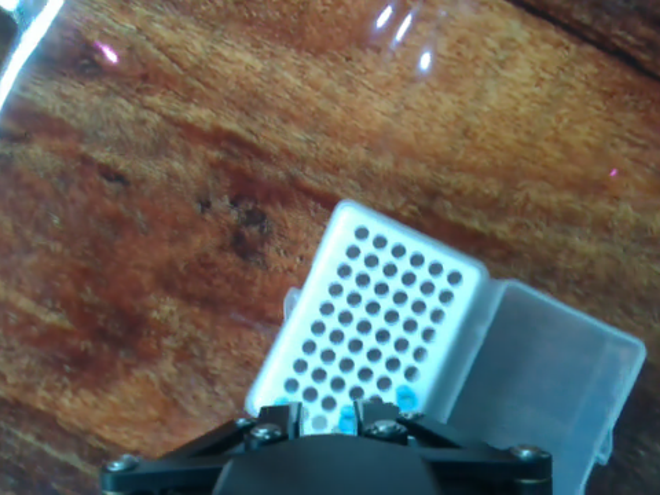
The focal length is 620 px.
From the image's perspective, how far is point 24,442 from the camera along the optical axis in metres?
0.372

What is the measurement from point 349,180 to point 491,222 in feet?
0.290

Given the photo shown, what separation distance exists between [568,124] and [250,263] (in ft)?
0.684

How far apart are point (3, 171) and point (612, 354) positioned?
1.240 feet

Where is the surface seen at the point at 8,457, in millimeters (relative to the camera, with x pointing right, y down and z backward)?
(-189, 124, -372)

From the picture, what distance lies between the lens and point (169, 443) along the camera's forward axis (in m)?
0.370

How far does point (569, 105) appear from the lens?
1.223 feet

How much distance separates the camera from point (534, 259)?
0.369m

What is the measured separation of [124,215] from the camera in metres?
0.376

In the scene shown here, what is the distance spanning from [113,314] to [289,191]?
0.420ft

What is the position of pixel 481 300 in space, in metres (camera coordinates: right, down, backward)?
(0.078, 0.027, -0.320)

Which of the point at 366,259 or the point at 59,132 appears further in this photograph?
the point at 59,132

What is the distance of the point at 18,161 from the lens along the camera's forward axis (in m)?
0.379

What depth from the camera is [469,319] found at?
0.317m

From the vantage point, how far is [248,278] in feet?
1.225

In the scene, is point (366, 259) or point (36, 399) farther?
point (36, 399)

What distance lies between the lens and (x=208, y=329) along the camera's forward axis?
1.222ft

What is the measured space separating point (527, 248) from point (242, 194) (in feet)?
0.570

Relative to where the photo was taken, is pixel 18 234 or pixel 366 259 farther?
pixel 18 234

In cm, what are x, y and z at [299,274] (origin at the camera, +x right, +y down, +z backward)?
(-1.9, 1.6, -37.3)
